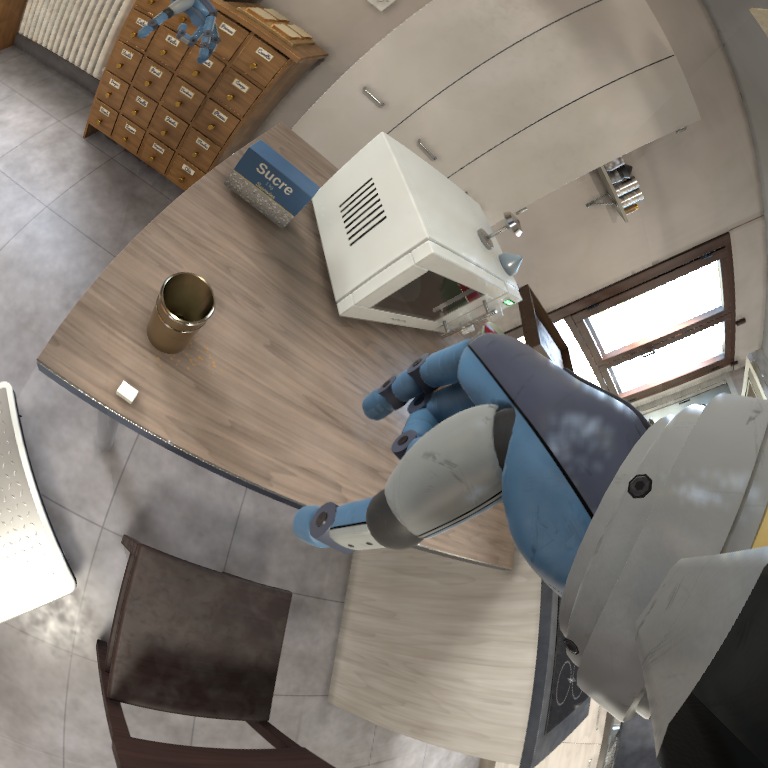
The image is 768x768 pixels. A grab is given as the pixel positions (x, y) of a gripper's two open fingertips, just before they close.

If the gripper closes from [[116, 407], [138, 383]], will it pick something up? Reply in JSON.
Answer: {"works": true}

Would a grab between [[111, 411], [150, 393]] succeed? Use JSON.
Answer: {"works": false, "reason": "slips"}

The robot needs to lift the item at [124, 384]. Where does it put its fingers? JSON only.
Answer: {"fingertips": [[119, 405], [134, 382]]}

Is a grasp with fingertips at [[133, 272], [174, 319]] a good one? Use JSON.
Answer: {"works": false, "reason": "slips"}

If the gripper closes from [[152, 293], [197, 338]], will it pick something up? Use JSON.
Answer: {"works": true}

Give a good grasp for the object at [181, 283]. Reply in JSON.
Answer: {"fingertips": [[154, 292], [209, 325]]}

